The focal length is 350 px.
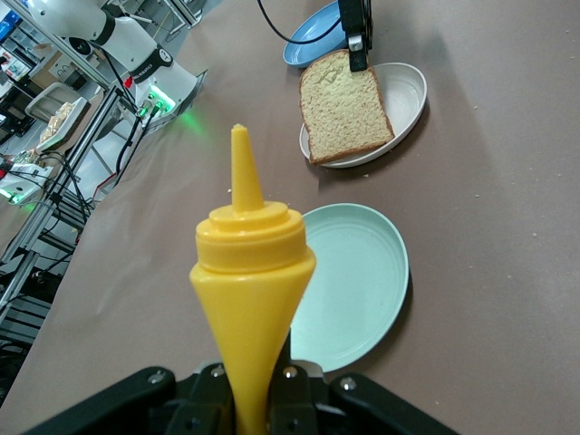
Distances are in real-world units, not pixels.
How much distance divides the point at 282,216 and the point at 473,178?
33.7 cm

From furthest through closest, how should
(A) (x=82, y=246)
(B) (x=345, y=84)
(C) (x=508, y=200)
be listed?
(A) (x=82, y=246), (B) (x=345, y=84), (C) (x=508, y=200)

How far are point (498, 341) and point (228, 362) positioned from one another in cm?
26.3

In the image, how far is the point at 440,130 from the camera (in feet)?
1.442

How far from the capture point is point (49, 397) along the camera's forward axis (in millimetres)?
586

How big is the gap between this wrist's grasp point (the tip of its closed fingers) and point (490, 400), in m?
0.208

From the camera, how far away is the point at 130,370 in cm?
51.4

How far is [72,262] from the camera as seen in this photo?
0.844 m

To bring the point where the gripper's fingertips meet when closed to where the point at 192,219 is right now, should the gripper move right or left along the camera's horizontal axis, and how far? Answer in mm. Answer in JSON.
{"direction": "left", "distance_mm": 173}

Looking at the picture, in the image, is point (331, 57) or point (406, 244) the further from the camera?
point (331, 57)

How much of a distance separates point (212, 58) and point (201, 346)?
94.8 cm

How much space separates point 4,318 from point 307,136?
1.401 meters

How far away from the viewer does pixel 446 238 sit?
1.174 feet

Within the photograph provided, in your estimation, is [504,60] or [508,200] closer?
[508,200]

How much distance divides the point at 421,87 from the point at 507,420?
392mm

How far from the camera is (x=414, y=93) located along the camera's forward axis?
0.485m

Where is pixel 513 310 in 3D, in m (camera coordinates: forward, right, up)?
(0.291, 0.185, -0.077)

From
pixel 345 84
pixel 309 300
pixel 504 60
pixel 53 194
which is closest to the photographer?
pixel 309 300

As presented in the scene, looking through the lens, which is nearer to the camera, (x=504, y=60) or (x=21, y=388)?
(x=504, y=60)

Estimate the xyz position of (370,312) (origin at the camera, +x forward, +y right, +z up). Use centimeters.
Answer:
(35.3, 7.8, -9.4)

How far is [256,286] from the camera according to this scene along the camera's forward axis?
10.2 centimetres

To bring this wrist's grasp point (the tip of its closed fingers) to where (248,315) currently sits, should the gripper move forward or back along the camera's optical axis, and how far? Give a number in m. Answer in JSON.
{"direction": "back", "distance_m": 0.060}

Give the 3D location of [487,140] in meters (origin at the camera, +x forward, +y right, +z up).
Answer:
(0.394, 0.220, 0.088)

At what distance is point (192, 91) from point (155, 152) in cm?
23.6

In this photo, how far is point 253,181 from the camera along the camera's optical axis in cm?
11.1

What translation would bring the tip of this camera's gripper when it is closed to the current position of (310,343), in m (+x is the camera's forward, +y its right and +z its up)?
(0.203, 0.030, -0.070)

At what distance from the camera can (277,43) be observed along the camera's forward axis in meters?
0.883
